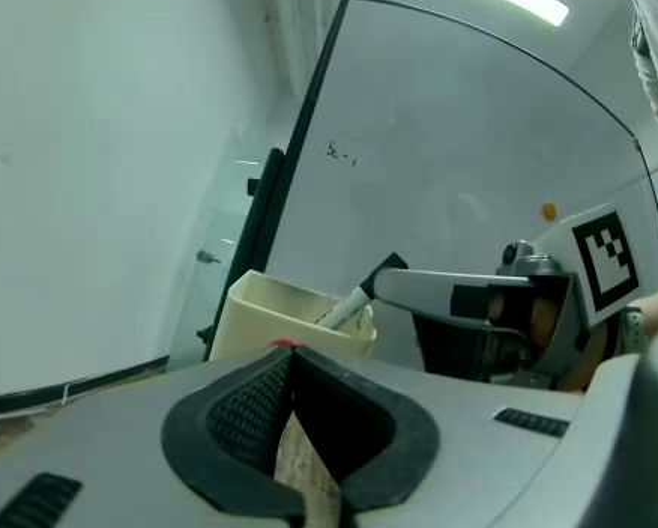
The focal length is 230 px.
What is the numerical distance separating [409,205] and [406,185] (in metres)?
0.029

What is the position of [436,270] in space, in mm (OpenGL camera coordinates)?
(140, -10, -291)

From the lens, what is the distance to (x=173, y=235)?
136.2 centimetres

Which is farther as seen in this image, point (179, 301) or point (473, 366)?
point (179, 301)

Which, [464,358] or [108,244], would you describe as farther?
[108,244]

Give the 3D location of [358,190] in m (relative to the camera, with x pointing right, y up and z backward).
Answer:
(0.041, 0.097, -0.294)

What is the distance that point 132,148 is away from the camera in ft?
2.738

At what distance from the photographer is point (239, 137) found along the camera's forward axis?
5.984ft

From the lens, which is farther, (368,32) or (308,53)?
(308,53)

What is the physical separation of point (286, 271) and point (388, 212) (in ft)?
0.500

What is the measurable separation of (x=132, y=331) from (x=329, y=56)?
1.773 m

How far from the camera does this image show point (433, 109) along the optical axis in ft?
1.074

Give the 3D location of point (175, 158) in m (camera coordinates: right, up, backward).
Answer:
(-0.993, 0.680, -1.165)

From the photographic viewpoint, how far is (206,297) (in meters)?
1.656

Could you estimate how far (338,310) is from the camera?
18.6cm

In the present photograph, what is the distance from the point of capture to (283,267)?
0.275m

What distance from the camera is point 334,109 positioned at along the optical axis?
0.309 meters

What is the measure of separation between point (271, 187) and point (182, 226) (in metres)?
1.534

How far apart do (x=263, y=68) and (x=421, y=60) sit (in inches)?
92.85

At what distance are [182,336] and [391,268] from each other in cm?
196.9

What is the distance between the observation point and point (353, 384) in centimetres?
8.3

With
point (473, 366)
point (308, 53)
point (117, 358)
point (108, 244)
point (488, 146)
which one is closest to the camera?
point (473, 366)

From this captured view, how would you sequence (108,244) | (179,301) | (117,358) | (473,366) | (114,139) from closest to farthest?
(473,366) < (114,139) < (108,244) < (117,358) < (179,301)
